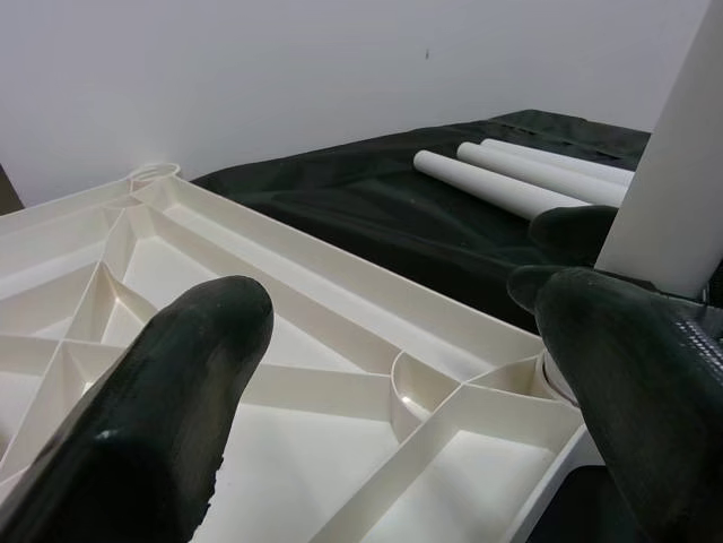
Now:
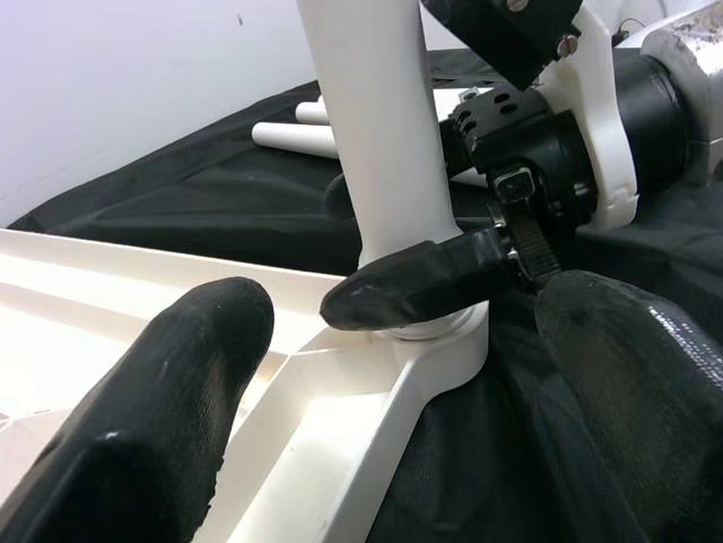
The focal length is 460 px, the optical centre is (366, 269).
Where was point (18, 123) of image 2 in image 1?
[229, 101]
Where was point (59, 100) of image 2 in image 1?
[264, 89]
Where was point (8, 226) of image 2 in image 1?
[192, 183]
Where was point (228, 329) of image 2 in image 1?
on the gripper
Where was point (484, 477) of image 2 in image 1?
out of view
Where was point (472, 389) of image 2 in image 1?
hidden
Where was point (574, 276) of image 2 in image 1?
on the gripper
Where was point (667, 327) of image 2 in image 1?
on the gripper
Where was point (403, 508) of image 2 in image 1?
out of view
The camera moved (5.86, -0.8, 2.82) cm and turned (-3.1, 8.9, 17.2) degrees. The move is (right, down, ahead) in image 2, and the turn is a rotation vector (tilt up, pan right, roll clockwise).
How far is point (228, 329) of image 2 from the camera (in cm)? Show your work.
Same point in image 1: it moves with the camera, so can't triangulate
Depth ≈ 7.9 cm
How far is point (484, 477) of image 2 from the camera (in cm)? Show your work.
Same point in image 1: out of view, so can't triangulate
Depth ≈ 16.7 cm
